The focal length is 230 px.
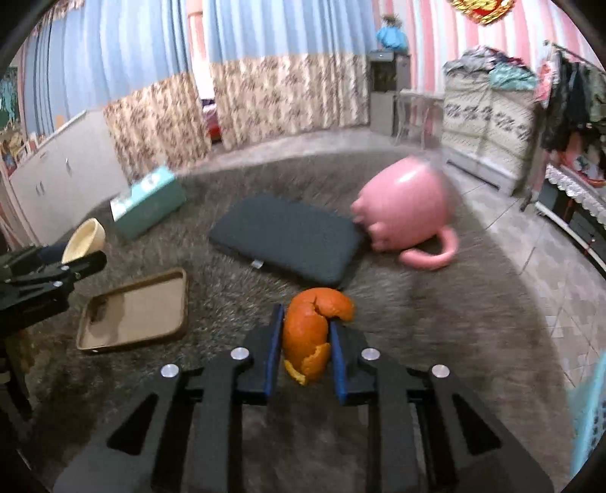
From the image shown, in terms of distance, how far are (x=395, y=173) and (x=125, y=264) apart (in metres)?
0.314

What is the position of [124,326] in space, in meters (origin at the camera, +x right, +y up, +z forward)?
(-0.168, -0.072, 0.162)

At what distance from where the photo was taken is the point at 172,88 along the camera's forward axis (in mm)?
1468

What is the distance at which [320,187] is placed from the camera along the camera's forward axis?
0.285m

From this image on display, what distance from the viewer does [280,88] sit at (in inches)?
77.47

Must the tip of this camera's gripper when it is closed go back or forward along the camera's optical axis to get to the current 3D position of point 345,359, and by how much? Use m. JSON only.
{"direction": "back", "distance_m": 0.053}

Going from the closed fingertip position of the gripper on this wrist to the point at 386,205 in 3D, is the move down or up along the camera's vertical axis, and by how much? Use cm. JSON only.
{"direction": "up", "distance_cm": 7.1}

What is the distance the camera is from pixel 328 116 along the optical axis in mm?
2358

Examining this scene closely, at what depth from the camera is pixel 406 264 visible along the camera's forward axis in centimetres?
18.6

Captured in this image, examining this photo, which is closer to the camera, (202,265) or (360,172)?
(202,265)

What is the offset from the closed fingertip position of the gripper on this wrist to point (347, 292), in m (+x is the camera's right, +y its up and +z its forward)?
(0.033, 0.003, 0.047)

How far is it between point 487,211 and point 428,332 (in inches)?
56.93

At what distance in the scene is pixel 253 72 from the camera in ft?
5.734

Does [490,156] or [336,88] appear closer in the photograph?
[490,156]

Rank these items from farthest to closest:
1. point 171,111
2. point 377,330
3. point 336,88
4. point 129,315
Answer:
point 336,88 → point 171,111 → point 129,315 → point 377,330

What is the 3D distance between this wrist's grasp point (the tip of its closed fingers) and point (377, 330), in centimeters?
5.6

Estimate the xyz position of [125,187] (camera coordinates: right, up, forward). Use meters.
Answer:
(-1.522, 0.521, 1.515)

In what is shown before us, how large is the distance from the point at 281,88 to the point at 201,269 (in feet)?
7.958

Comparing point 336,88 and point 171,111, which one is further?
point 336,88

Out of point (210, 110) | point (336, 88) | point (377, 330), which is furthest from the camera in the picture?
point (336, 88)

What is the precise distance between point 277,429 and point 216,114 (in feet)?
8.262

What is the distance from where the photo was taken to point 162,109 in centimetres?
154.5

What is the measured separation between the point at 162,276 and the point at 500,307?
1.020 feet

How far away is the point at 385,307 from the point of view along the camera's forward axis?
16.1 cm

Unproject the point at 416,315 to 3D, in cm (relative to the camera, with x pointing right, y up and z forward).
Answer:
(8.1, -4.8, 15.1)

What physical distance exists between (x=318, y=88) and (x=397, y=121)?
0.928 m

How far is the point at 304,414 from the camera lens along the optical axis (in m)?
0.112
